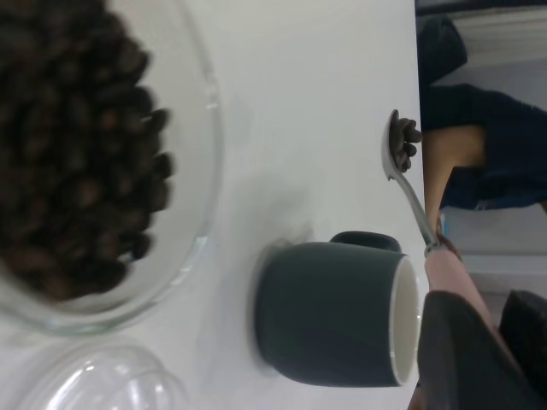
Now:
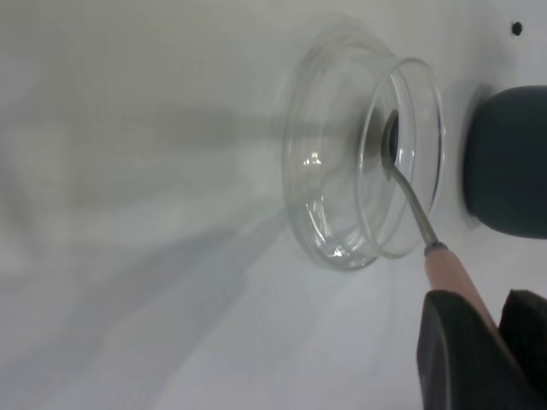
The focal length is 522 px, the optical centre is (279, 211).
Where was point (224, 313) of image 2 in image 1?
out of view
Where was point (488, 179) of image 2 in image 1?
[275, 350]
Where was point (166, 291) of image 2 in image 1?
out of view
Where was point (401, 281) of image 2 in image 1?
out of view
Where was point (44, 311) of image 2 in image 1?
out of view
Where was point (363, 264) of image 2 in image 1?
out of view
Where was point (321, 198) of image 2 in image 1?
out of view
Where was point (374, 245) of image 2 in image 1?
out of view
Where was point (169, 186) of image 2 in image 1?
out of view
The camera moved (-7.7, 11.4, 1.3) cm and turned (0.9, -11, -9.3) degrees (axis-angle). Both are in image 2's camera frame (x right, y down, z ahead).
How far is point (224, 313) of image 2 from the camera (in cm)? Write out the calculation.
In image 1: out of view, so can't triangulate
Depth by eye ≈ 17.1 cm
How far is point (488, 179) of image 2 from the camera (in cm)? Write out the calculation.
In image 1: (275, 350)
Lens distortion: small
With the camera's turn undone = (275, 350) rotated by (-0.9, 11, 9.3) degrees = (352, 366)
Shift in y = 366 - 179 = 187 px
Pixels from centre = 366 - 211 = 155 px
Depth = (focal length * move down - pixels from centre * move ahead) / shift = (522 * 11.4 - 155 * 1.3) / 187 = (5950.8 - 201.5) / 187 = 5749.3 / 187 = 30.7 cm
